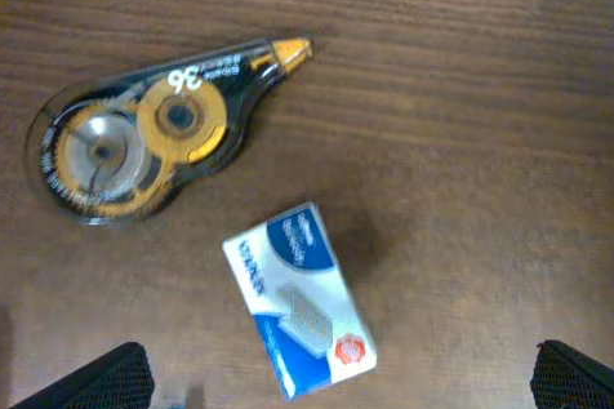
(1) how far from the box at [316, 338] are the gripper tips right now
Use centimeters. A rough figure will do. Answer in a sentence.
Solution: The gap between the jaw tips and the box is about 3 cm.
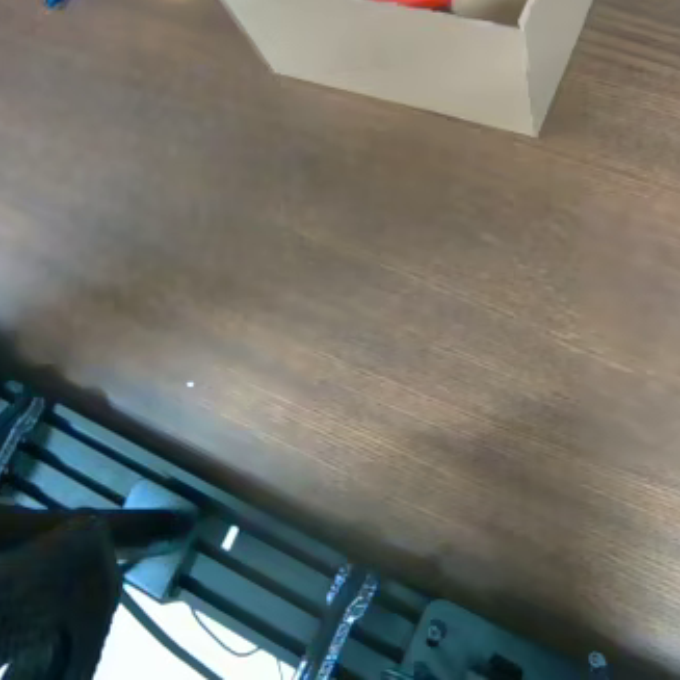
(2) how far from the box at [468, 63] are the gripper tips right now
Use centimeters. A rough figure will do. Answer in a sentence.
Solution: The gap between the jaw tips and the box is about 32 cm.
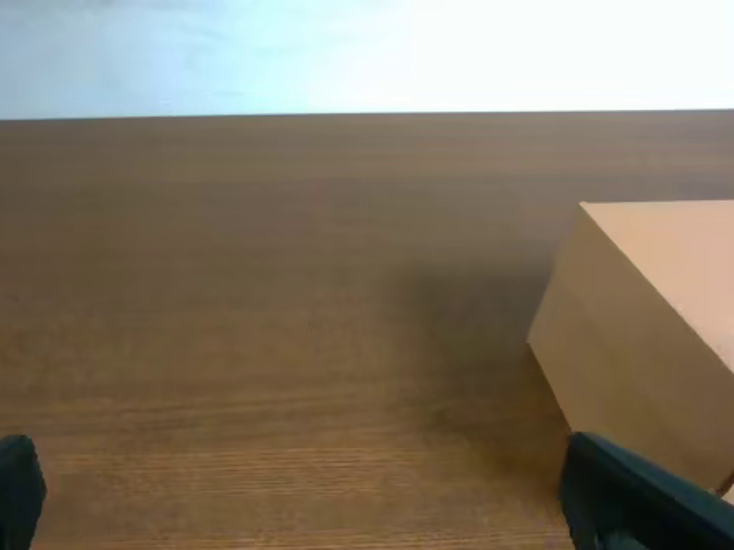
(3) how far from the box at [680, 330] are the gripper tips right now
Use centimeters. A rough figure will do. Answer in a sentence.
Solution: The gap between the jaw tips and the box is about 18 cm.
